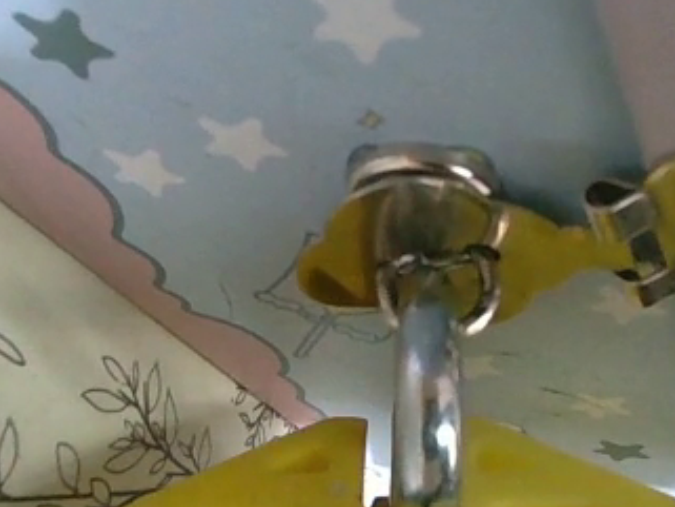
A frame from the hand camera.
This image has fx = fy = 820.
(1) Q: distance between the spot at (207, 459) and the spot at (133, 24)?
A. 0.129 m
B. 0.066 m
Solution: B. 0.066 m
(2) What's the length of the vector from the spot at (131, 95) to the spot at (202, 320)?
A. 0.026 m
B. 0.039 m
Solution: B. 0.039 m
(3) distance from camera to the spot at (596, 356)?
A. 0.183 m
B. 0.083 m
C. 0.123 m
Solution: B. 0.083 m
